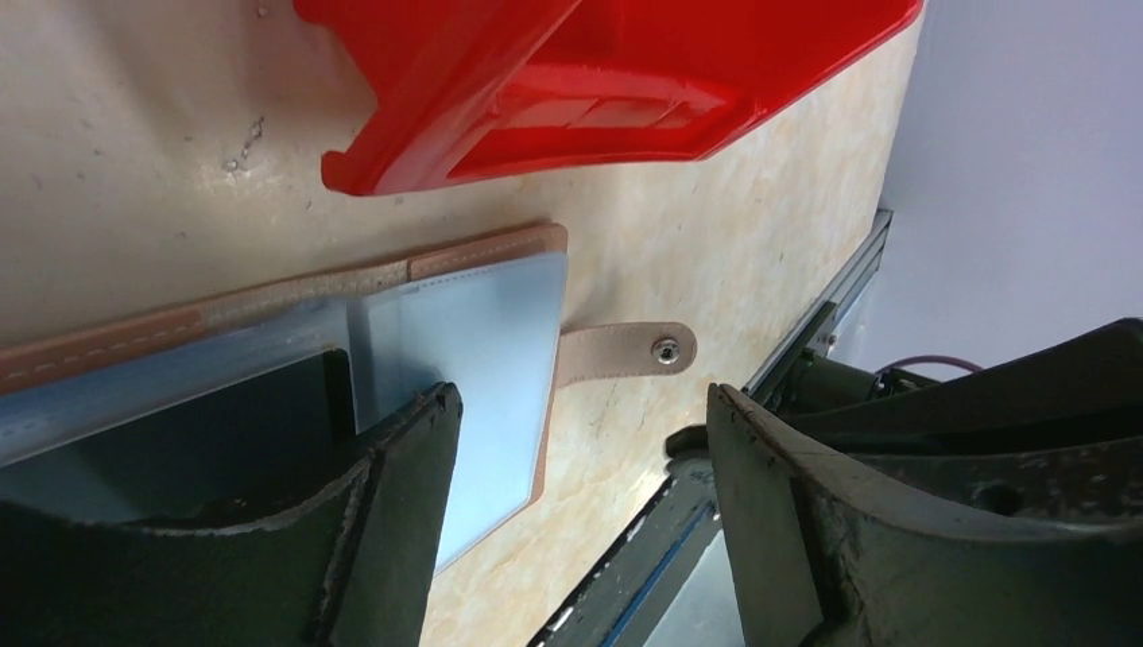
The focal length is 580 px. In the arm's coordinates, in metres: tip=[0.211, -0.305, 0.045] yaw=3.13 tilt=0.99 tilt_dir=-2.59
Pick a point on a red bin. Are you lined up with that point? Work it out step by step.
Red bin: pixel (473, 121)
Where the gripper would land, going straight down: (502, 367)
Offset right in the picture ~ -0.045 m
Offset up in the picture ~ 0.069 m
Picture right, in the arm's axes = (cos(yaw), sin(yaw)) = (cos(3.13), sin(3.13)) = (-1.000, 0.012)
Picture up, in the arm's axes = (-sin(yaw), cos(yaw)) = (-0.012, -1.000)
Move = offset right * picture right + offset up * picture up = -0.045 * (-1.000, 0.012) + 0.069 * (-0.012, -1.000) = (0.044, -0.070) m
Target = tip + move = (0.211, -0.305) + (0.044, -0.070) = (0.255, -0.375) m
Length of the move = sqrt(0.044**2 + (-0.070)**2) = 0.083 m
Lined up (within 0.02 m)? 0.083 >= 0.02, so no
